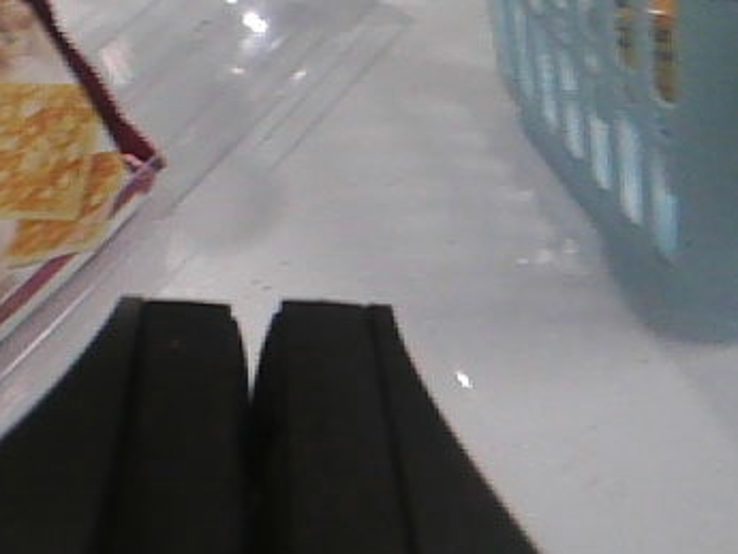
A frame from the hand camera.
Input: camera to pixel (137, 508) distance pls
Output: 8.3 centimetres
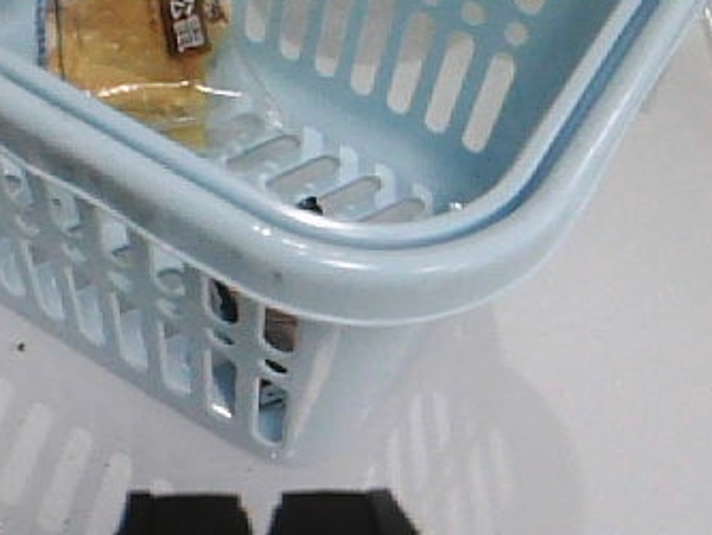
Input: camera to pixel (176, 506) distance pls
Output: 10.9 centimetres
